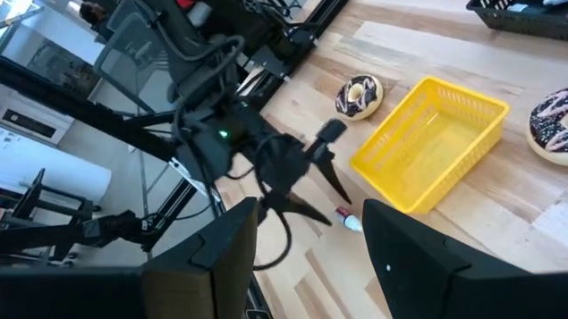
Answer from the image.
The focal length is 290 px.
Between pixel (469, 33) and pixel (138, 26), how far is it in centimeters? Tell me briefly.
Answer:
~169.1 cm
Please identify which of pixel (182, 197) and pixel (138, 26) is nearest the camera. Answer in a sentence.
Answer:
It's pixel (182, 197).
Please estimate how far pixel (50, 22) lies from pixel (34, 172). Use centimeters. Answer in a sentence.
Answer:
It's about 211.5 cm.
Ranking pixel (34, 172) and pixel (262, 165) by distance from the camera, which comes out farther? Tell me briefly.
Answer:
Pixel (34, 172).
I'm trying to tell which is farther from the camera, pixel (490, 180) or pixel (469, 33). Answer in a sentence.
Answer:
Pixel (469, 33) is further.
Work out how far pixel (50, 22) is from the camera's viewpoint. Use centimeters. Answer in a sentence.
Answer:
I'd estimate 384.1 cm.
